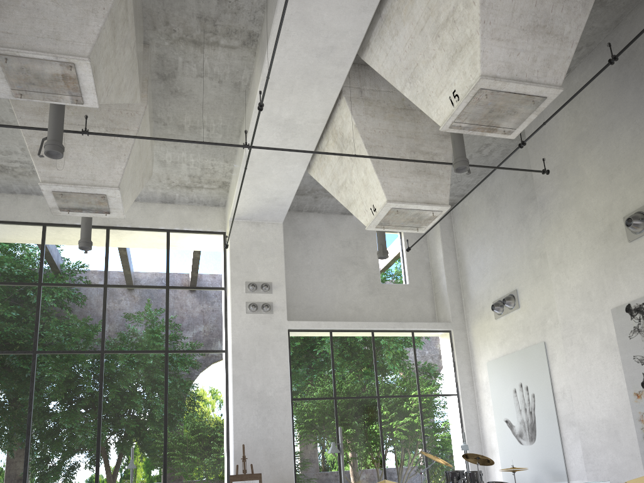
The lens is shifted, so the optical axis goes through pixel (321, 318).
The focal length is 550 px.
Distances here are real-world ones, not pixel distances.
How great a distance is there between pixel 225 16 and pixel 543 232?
287 inches

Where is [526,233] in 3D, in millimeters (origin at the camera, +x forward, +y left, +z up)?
(12646, -4686, 1939)

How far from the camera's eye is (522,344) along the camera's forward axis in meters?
12.8

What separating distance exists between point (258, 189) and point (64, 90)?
684 centimetres

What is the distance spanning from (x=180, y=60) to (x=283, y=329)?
6.49 m

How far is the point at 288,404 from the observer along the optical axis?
13.3 m

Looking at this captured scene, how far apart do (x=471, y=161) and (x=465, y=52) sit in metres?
7.08

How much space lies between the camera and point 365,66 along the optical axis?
33.1 ft

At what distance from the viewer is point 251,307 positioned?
1362 centimetres

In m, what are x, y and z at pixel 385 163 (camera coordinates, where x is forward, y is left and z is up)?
(9.64, -1.10, 2.71)

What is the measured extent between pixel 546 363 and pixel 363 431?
19.1m

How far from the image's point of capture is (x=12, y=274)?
1109 inches

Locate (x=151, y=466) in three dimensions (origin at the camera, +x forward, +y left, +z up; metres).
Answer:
(54.75, 16.86, -14.73)

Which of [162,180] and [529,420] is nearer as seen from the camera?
[529,420]

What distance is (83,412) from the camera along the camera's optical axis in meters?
25.0

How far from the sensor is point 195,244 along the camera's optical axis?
98.7 feet

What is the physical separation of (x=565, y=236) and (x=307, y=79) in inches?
225

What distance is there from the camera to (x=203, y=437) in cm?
2589

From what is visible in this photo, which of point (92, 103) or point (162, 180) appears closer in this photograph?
point (92, 103)

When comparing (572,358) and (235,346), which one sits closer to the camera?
(572,358)

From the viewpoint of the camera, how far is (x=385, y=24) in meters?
8.18

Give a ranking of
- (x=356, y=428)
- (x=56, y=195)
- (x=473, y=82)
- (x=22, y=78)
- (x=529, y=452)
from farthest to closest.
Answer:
(x=356, y=428) > (x=529, y=452) > (x=56, y=195) > (x=473, y=82) > (x=22, y=78)

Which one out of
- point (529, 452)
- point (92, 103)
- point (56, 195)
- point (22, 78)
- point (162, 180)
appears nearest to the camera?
point (22, 78)
